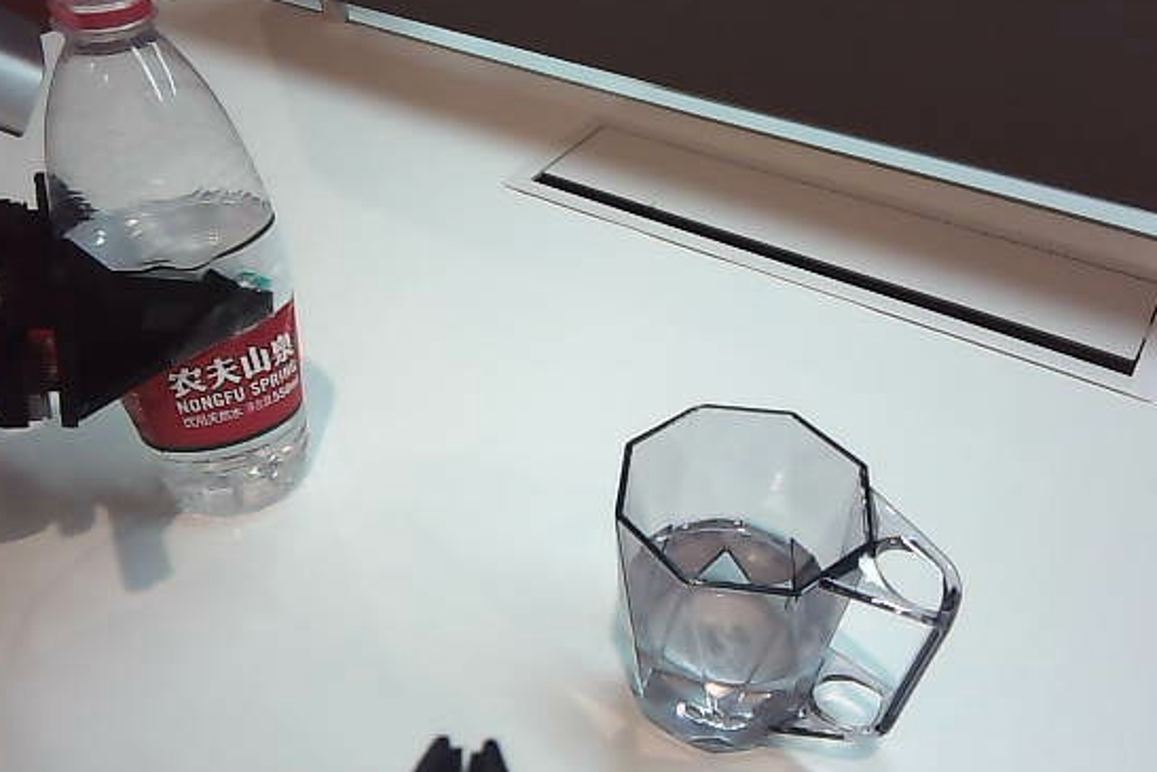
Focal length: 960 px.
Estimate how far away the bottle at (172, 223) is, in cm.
33.8
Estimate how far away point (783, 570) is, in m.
0.35
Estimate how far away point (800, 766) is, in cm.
33.8
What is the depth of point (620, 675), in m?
0.37
